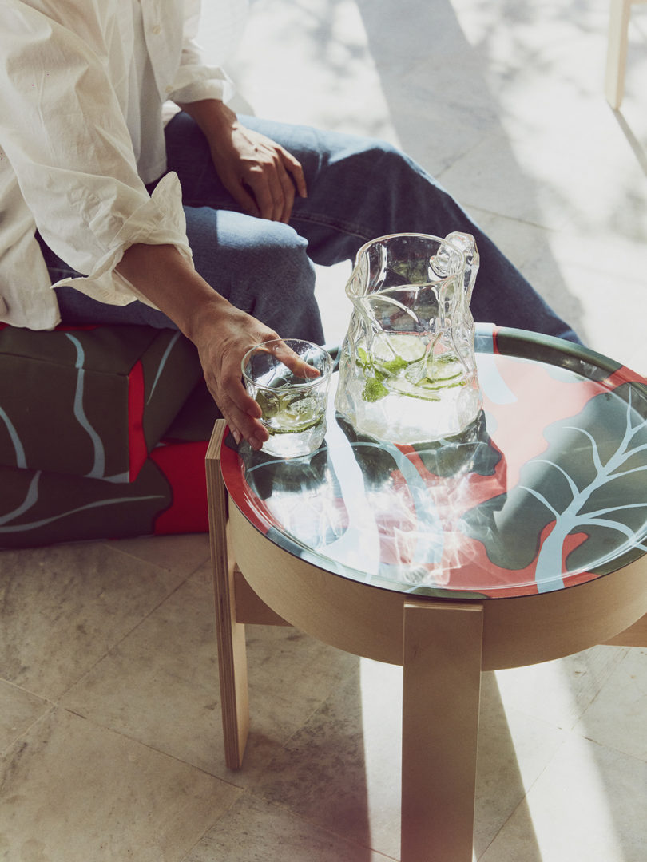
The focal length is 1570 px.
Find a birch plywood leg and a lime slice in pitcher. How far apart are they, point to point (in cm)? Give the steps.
Birch plywood leg: pixel (227, 611), depth: about 146.7 cm
Lime slice in pitcher: pixel (398, 351), depth: about 141.1 cm
Difference across the image: about 28.7 cm
Depth difference = 146.7 - 141.1 = 5.6 cm
Straight-line distance = sqrt(difference across the image^2 + depth difference^2) = sqrt(28.7^2 + 5.6^2) = 29.2 cm
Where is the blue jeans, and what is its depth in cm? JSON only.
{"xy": [312, 234], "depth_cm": 186.7}
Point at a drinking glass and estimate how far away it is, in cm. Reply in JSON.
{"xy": [289, 394], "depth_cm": 137.8}
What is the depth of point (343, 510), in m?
1.346
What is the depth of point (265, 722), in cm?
160.9
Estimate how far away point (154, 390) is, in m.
1.701
